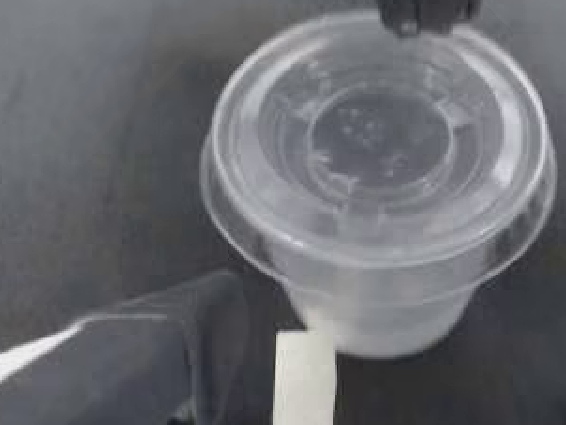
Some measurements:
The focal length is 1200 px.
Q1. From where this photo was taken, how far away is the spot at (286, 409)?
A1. Approx. 16.8cm.

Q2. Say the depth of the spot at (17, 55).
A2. Approx. 20.4cm.

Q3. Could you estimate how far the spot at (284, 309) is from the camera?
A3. Approx. 17.6cm.

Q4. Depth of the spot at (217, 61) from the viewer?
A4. Approx. 20.0cm.

